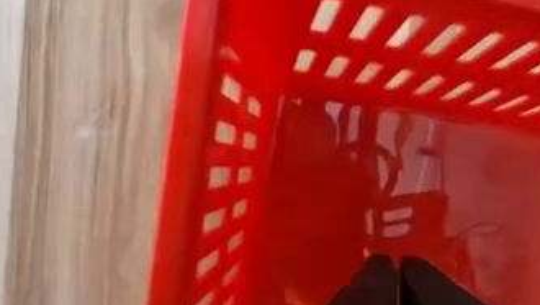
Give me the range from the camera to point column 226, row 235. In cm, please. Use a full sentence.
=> Point column 226, row 235 sits 9.7cm from the camera.
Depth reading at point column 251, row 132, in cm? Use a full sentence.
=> The image puts point column 251, row 132 at a depth of 10.7cm.
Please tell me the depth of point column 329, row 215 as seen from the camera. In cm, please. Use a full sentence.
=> The distance between the lens and point column 329, row 215 is 12.7cm.
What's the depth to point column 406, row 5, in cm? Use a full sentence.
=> Point column 406, row 5 is at a depth of 7.8cm.
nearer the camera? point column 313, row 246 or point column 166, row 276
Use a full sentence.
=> Of point column 313, row 246 and point column 166, row 276, the lower depth value goes to point column 166, row 276.
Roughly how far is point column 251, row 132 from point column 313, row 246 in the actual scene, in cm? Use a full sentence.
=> Measured in 3D, the distance from point column 251, row 132 to point column 313, row 246 is 3.6cm.
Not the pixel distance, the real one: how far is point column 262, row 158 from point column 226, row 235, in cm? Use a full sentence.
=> The distance of point column 262, row 158 from point column 226, row 235 is about 2.6cm.
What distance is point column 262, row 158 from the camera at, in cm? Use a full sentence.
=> From the viewpoint of this photo, point column 262, row 158 is 11.9cm away.
